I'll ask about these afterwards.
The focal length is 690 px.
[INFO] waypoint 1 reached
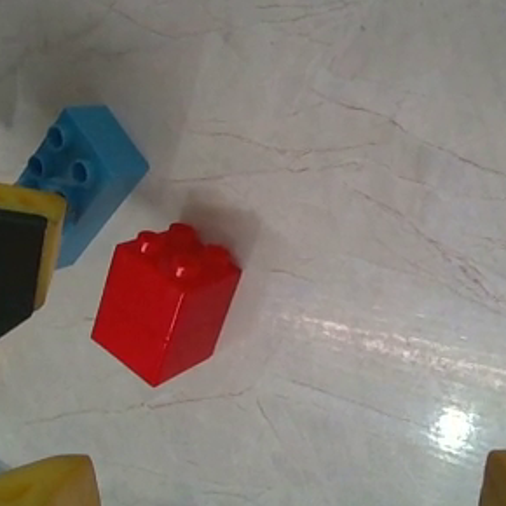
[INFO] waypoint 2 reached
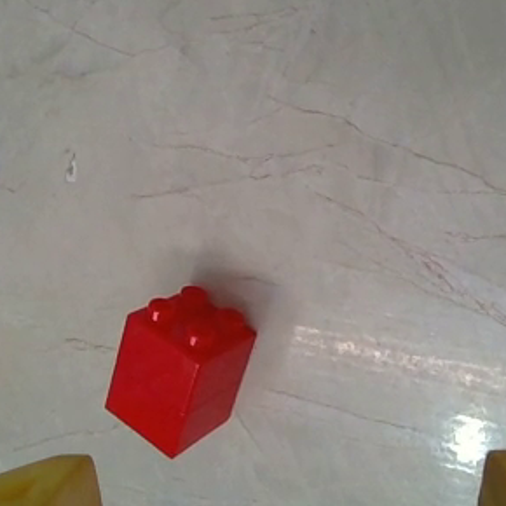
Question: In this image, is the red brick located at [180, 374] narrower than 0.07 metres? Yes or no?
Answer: yes

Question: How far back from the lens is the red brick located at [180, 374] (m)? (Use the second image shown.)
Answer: 0.211 metres

